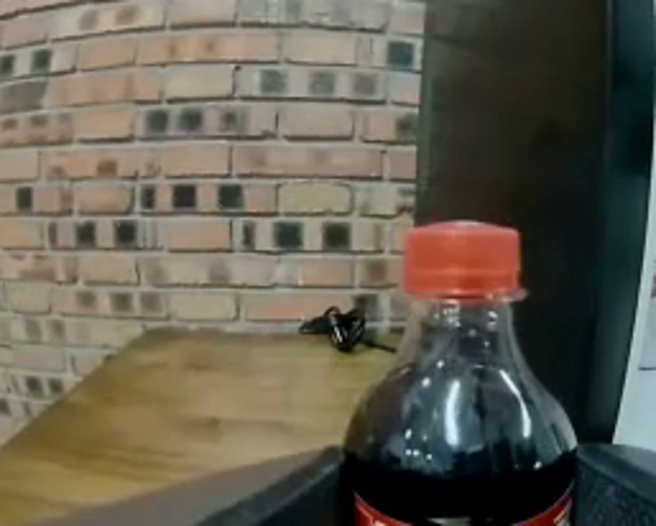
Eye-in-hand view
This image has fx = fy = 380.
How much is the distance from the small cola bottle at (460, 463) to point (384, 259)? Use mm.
549 mm
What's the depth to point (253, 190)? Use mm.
623 mm
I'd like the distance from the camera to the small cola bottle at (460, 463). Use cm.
8.6 cm
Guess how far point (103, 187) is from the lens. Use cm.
64.3 cm
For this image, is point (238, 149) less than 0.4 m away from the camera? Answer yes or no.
no
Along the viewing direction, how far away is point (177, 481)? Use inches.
11.2 in
